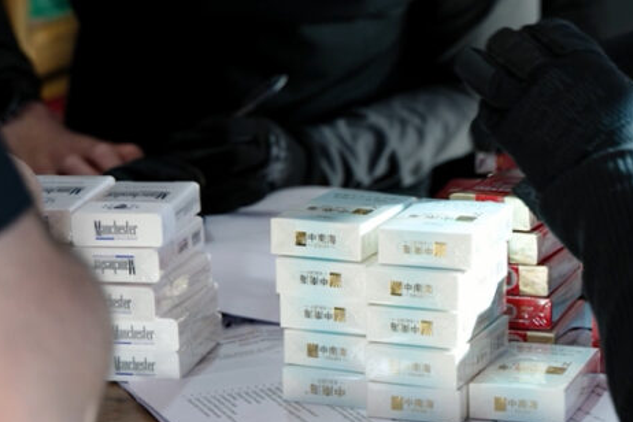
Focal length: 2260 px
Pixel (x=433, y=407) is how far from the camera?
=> 120.0 cm.
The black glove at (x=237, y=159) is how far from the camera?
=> 152.0 cm.
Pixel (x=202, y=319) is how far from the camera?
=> 130.9 cm.
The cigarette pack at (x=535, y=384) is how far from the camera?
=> 119.3 cm.
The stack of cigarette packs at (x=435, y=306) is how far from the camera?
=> 119.1 cm.
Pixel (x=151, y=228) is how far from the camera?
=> 125.6 cm.
